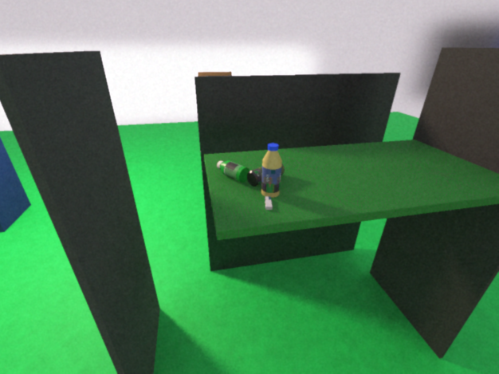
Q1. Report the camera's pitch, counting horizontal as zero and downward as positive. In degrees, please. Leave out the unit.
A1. 29

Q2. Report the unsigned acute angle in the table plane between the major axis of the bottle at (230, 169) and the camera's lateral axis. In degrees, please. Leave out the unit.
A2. 42

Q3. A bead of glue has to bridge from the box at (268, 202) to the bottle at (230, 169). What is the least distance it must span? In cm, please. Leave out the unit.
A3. 12.0

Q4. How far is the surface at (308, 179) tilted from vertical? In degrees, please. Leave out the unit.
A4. 90

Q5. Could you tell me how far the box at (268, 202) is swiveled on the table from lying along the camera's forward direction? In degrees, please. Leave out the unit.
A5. 1

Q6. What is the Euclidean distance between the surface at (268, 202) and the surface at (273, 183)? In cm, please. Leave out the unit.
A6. 6.2

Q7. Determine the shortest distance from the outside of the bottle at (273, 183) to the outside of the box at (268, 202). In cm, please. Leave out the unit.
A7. 1.1

